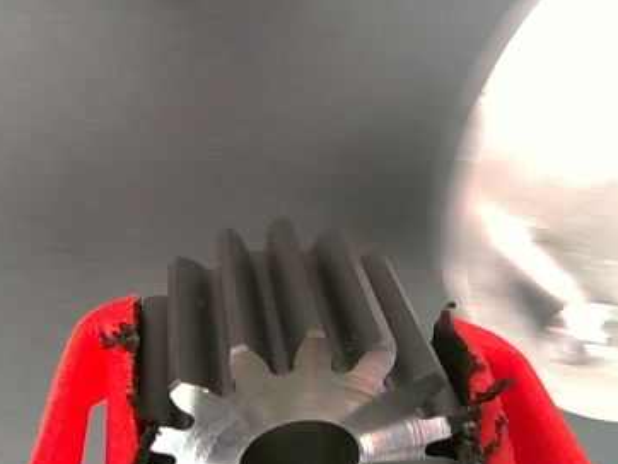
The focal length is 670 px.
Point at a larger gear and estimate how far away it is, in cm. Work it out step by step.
Location: (297, 394)
Opposite edges: (144, 409), (445, 376)
Span in pixels = sqrt((445 - 144)^2 + (409 - 376)^2) = 303 px
Physical span: about 3.5 cm
Depth = focal length * physical span / span in pixels = 670 * 3.5 / 303 = 7.7 cm
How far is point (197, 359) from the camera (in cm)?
7.9
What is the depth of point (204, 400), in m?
0.076
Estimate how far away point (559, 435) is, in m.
0.071
